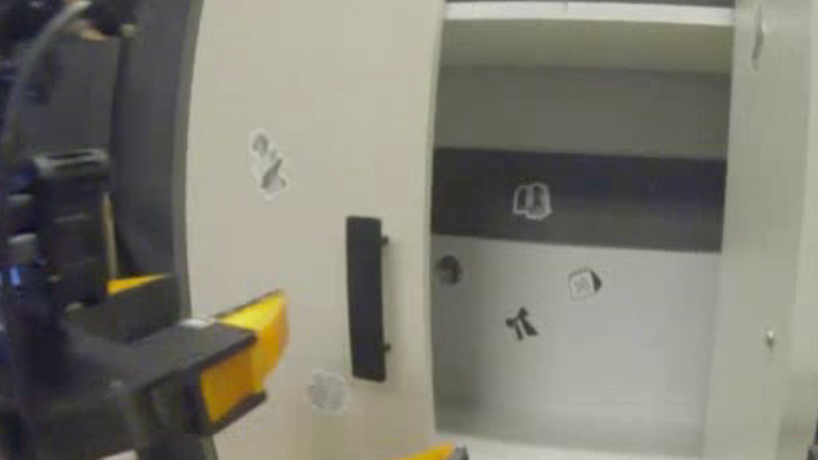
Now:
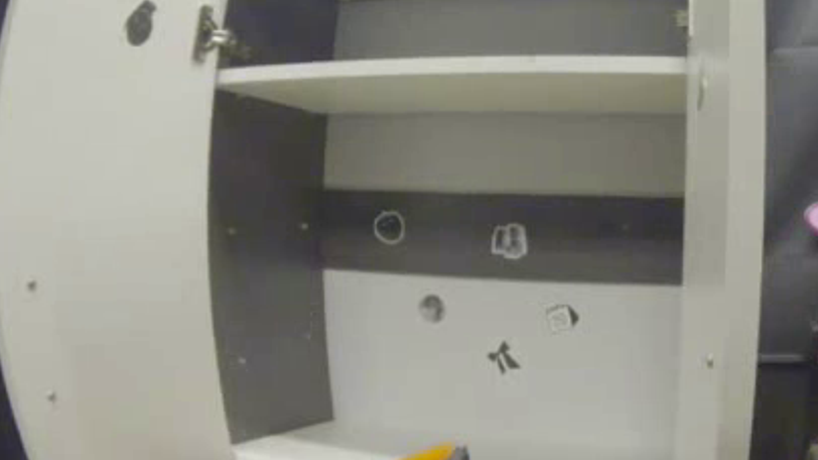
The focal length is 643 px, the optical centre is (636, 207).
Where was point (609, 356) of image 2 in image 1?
[632, 326]
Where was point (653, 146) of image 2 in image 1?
[688, 106]
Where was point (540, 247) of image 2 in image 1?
[564, 208]
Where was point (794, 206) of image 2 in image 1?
out of view
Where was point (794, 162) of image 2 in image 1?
out of view
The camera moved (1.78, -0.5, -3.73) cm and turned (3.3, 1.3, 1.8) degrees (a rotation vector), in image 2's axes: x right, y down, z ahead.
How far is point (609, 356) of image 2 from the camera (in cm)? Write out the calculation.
Same point in image 1: (632, 326)
Lens distortion: too large to triangulate
Depth ≈ 83.3 cm
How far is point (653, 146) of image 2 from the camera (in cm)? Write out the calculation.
Same point in image 1: (688, 106)
Lens distortion: too large to triangulate
Depth ≈ 82.3 cm
